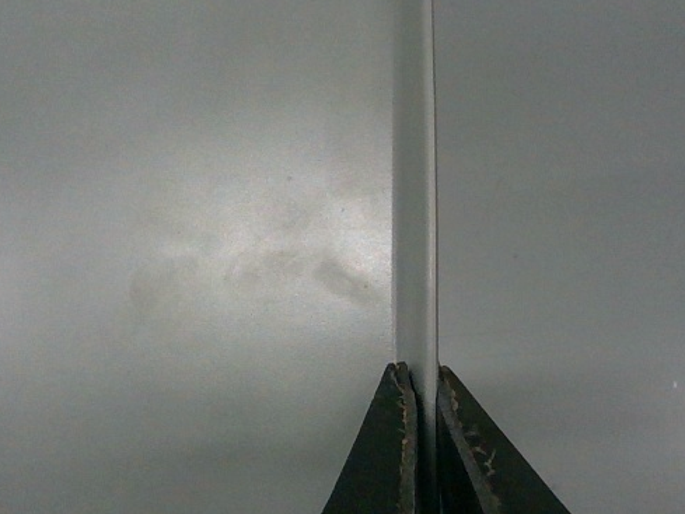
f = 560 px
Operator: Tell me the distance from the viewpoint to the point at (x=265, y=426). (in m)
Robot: 0.107 metres
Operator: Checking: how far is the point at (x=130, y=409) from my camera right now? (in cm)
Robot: 11.5 centimetres
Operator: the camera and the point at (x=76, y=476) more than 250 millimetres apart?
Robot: No
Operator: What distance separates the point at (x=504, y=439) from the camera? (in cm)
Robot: 7.8 centimetres
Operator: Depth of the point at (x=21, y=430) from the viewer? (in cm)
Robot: 12.0 centimetres
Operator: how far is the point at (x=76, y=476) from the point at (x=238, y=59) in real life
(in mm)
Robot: 95 millimetres
